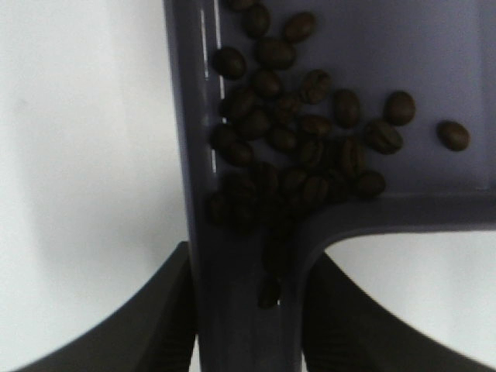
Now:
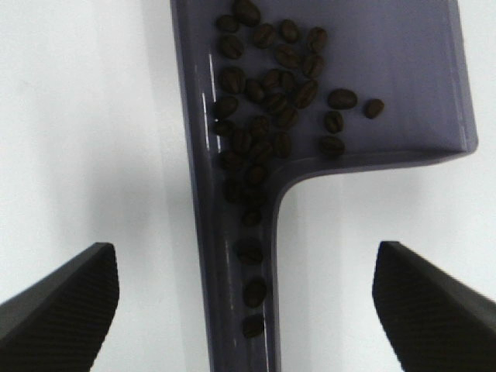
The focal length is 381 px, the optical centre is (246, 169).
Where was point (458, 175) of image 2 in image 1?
out of view
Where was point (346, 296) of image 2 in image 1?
hidden
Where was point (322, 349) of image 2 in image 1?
out of view
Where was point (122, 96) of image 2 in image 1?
[134, 114]
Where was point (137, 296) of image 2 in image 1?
hidden
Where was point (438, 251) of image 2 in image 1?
out of view
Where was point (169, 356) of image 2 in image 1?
out of view
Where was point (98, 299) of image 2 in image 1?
on the gripper
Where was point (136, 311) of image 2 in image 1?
hidden
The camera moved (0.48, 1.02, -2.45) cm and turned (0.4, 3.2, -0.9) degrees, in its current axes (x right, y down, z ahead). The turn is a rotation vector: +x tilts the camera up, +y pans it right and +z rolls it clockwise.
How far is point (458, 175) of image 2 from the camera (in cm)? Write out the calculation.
Match in image 1: out of view, so can't triangulate
Estimated depth ~ 16.5 cm
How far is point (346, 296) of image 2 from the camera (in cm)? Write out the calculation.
Match in image 1: hidden, so can't triangulate
Estimated depth ~ 17.3 cm
